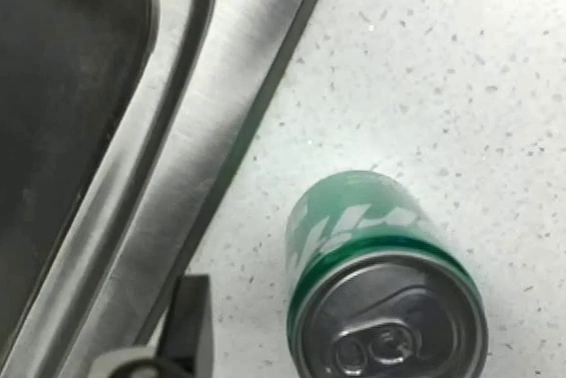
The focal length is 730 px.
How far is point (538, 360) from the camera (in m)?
0.34
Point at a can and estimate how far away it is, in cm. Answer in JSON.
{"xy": [385, 315], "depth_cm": 21.1}
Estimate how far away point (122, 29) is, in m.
0.40
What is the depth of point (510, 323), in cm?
33.4
